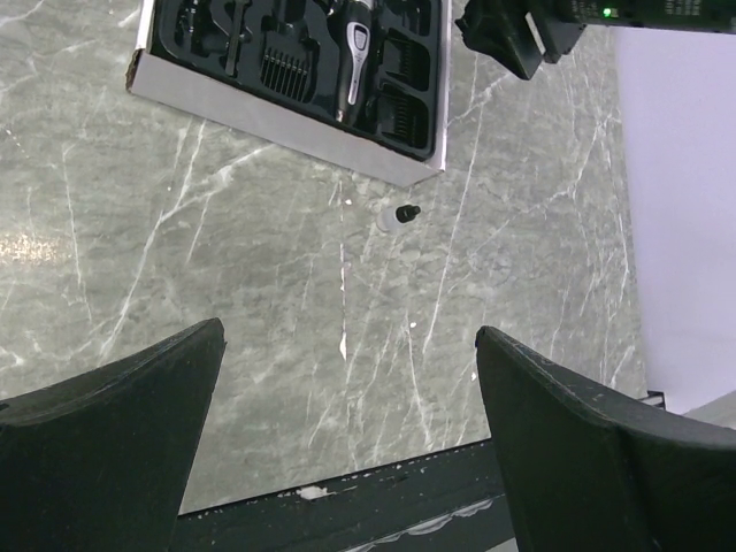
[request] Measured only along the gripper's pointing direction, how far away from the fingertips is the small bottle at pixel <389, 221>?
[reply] Estimated 25.3 centimeters.
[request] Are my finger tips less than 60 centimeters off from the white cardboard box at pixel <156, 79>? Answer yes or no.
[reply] Yes.
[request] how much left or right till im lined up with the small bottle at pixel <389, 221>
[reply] 2.6 centimeters right, roughly.
